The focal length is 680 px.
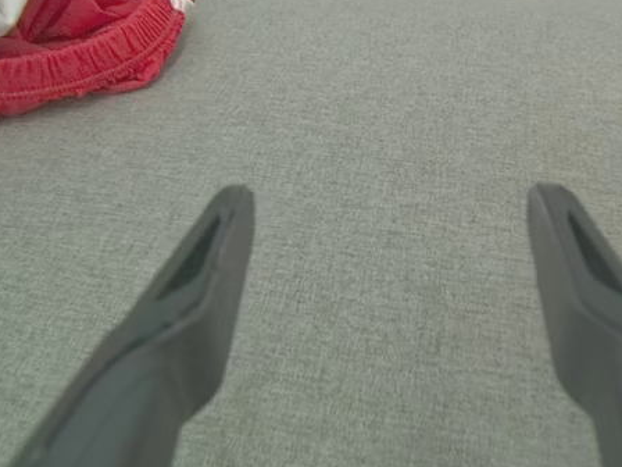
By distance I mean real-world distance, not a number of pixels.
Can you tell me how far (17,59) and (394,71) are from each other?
160 mm

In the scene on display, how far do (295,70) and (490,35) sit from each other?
0.111 metres

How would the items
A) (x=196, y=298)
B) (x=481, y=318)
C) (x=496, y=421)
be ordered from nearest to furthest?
(x=196, y=298)
(x=496, y=421)
(x=481, y=318)

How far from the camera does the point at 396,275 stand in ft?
0.728

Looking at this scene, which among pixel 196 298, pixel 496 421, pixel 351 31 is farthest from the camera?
pixel 351 31

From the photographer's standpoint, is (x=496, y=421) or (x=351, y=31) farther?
(x=351, y=31)

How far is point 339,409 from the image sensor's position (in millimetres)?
193

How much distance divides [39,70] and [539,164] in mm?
202

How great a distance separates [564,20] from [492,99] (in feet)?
0.386

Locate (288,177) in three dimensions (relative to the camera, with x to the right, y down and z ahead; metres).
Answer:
(-0.008, -0.022, 0.256)

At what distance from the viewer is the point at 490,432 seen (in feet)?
0.612

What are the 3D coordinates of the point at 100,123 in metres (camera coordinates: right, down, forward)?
(-0.087, -0.046, 0.285)

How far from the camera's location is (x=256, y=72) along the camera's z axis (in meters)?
0.310

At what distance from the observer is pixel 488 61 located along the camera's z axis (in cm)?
31.8

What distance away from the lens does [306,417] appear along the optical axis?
0.192 meters

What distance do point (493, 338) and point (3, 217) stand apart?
175 mm

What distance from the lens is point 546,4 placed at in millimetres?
385

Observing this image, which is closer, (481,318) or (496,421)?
(496,421)

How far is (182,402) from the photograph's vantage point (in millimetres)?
85

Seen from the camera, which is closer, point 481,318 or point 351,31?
point 481,318

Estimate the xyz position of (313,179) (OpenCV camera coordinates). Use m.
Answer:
(0.001, -0.021, 0.255)

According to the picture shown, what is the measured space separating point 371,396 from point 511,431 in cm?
4.0

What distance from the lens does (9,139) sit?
0.279 metres
